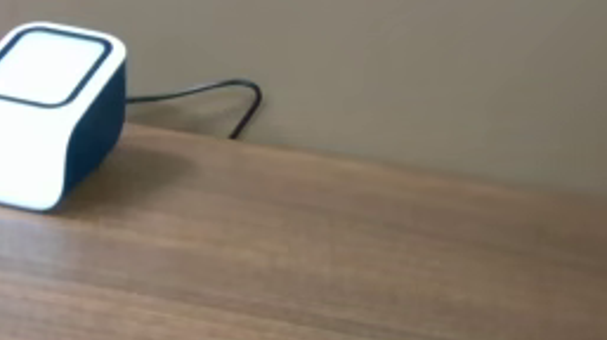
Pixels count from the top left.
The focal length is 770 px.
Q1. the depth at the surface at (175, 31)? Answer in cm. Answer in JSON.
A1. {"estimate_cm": 62.5}

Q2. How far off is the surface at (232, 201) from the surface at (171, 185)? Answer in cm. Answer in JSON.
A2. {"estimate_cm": 4.8}

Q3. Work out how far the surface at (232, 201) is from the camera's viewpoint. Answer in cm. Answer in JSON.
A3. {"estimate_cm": 54.7}

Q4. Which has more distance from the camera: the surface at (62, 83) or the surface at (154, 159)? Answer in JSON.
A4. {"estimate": "surface at (154, 159)"}

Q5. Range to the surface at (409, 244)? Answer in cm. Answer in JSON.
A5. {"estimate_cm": 51.9}

